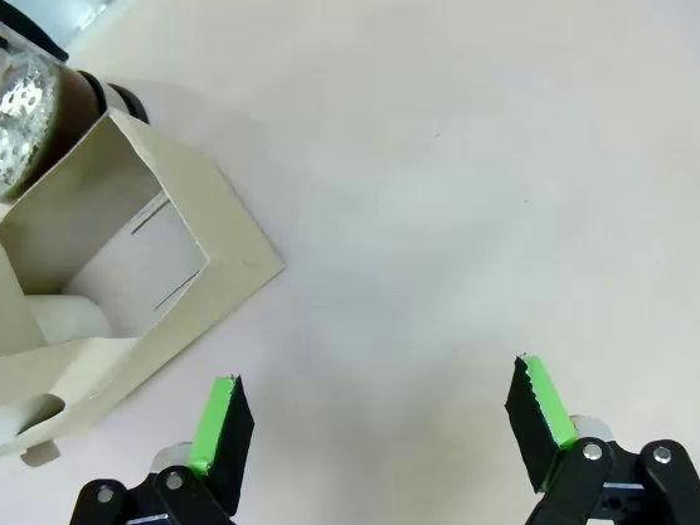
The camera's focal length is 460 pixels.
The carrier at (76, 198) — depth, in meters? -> 0.203 meters.
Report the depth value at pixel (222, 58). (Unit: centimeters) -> 26.1 centimeters.
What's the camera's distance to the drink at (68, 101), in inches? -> 7.8 inches.
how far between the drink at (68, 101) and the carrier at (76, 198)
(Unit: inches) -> 2.1 inches.
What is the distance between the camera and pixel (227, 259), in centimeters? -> 17.7 centimeters.
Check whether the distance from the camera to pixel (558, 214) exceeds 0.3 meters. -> Nope.
